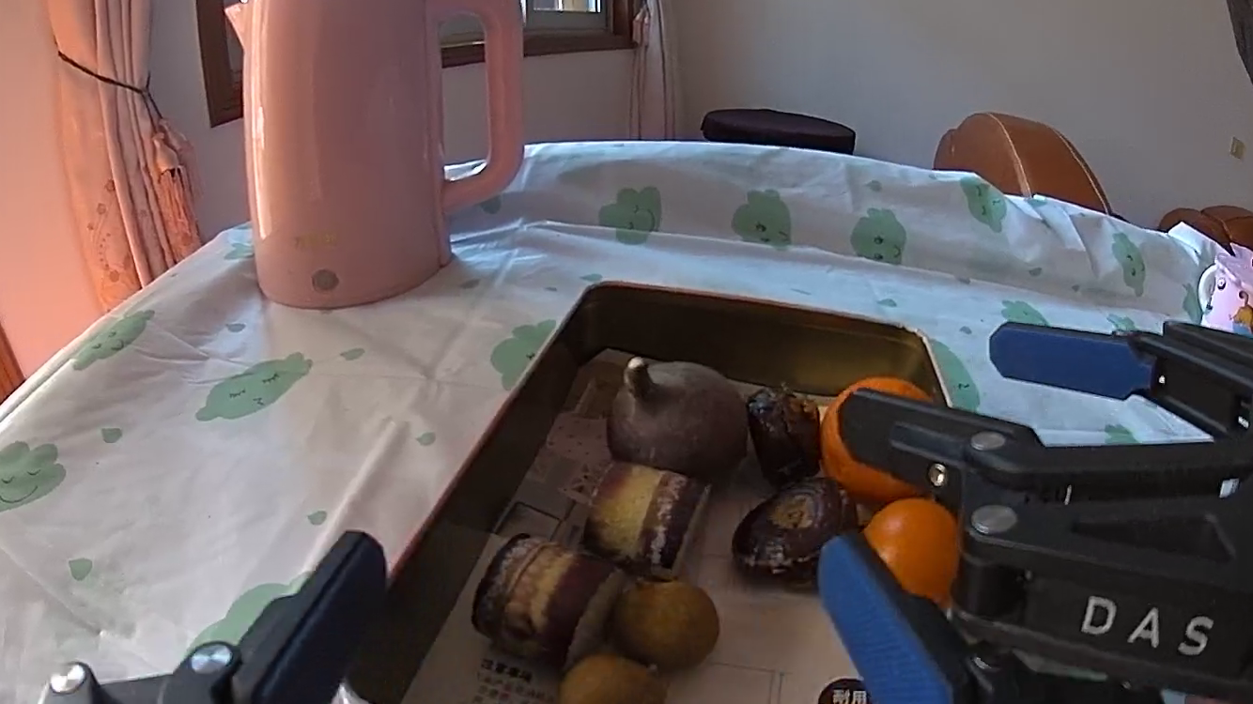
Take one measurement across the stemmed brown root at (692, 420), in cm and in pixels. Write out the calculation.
True size: about 4.5 cm
Opposite edges: (613, 401), (747, 434)
Size in the image = sqrt((747 - 613)^2 + (434 - 401)^2) = 138 px
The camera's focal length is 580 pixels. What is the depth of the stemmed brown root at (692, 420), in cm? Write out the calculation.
Distance = focal length * true size / size in the image = 580 * 4.5 / 138 = 18.9 cm
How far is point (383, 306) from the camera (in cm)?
32.6
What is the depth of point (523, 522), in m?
0.19
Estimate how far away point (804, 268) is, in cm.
36.4
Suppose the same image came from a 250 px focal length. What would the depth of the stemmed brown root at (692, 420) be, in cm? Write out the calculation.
Distance = focal length * true size / size in the image = 250 * 4.5 / 138 = 8.2 cm
